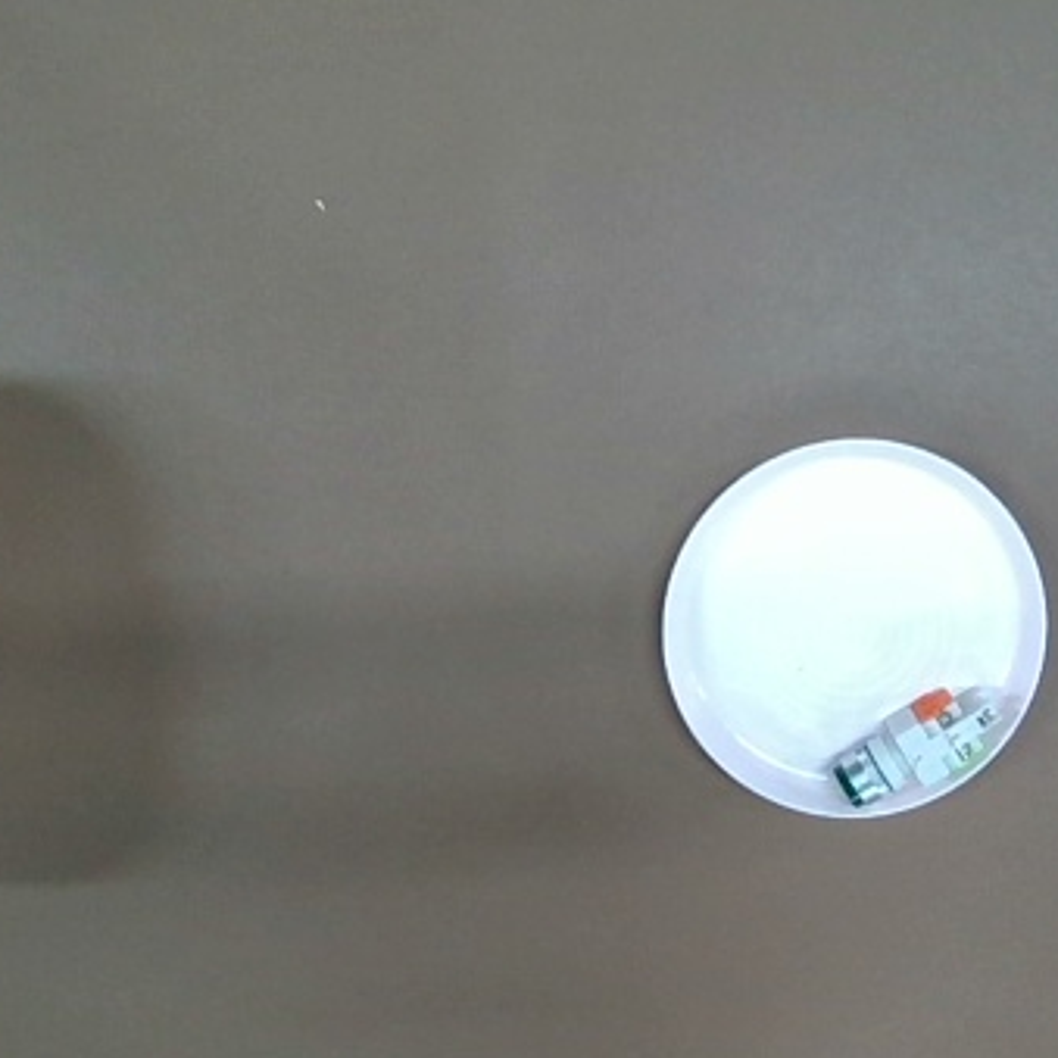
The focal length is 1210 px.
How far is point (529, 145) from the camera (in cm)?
55.7
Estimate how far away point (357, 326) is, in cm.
57.5
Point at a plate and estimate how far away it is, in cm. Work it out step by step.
Pixel: (859, 575)
Opposite edges: (663, 628), (1047, 628)
Span in pixels = 1047 - 663 = 384 px
Actual span ≈ 18.6 cm
Depth = focal length × actual span / span in pixels = 1210 × 18.6 / 384 = 58.6 cm
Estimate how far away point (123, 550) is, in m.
0.598
